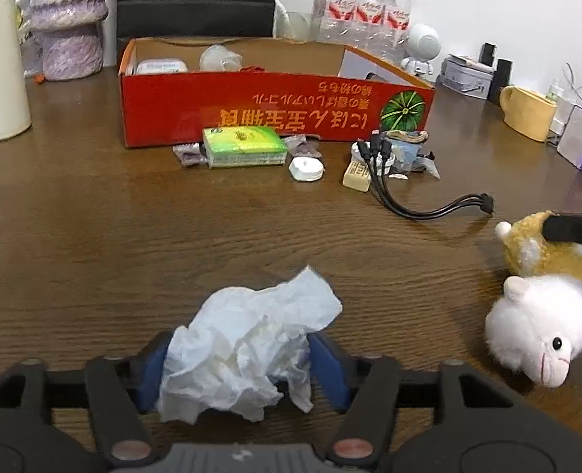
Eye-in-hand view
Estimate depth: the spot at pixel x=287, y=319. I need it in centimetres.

That's 13.3 cm.

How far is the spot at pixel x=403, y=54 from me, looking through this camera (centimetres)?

Somewhere near 70.1 cm.

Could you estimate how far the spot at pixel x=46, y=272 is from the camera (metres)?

It's 0.190 m away.

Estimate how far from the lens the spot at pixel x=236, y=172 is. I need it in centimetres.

Maybe 30.5 cm.

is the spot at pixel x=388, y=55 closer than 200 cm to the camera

yes

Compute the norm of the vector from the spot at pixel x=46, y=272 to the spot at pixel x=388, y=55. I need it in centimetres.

It comes to 73.2 cm.

